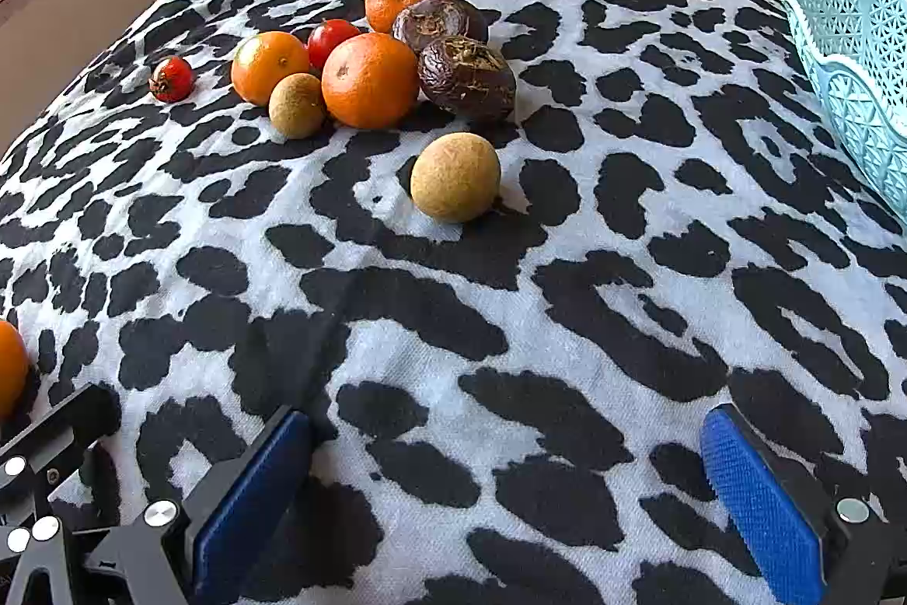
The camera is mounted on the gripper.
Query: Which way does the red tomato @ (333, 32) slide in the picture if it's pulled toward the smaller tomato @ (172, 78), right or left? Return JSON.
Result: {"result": "left"}
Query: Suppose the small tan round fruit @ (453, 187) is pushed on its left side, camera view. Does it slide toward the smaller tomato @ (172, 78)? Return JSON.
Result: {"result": "no"}
